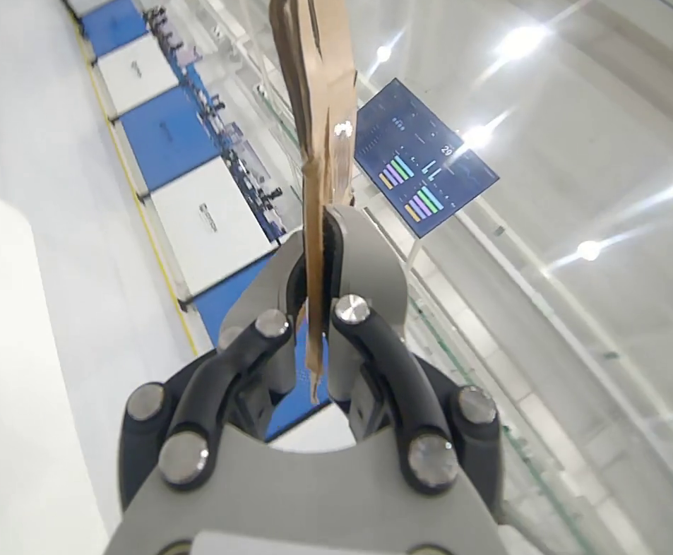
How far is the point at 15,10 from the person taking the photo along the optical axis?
2672 millimetres

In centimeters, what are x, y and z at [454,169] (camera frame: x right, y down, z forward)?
(128.9, -115.0, 360.2)

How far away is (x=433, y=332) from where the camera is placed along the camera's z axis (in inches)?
214.46

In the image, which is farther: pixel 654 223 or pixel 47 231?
pixel 654 223

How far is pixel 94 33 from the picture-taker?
4.122m

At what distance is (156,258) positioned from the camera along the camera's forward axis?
3593 millimetres

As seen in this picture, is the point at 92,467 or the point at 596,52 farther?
the point at 596,52

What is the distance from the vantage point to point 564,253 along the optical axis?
417.4 centimetres

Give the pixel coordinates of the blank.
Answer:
(313, 84)

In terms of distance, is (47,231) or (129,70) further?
(129,70)

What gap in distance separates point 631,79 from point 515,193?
1549 mm

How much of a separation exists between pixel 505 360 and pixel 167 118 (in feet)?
18.759

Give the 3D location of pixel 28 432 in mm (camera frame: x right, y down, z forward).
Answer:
(-496, 257, 516)

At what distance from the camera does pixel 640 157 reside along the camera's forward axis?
339.1 centimetres

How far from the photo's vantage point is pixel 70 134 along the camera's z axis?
285.1 cm

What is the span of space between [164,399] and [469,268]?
17.245 feet

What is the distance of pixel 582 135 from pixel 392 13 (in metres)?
3.053

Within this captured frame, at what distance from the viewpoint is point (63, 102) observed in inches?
120.09
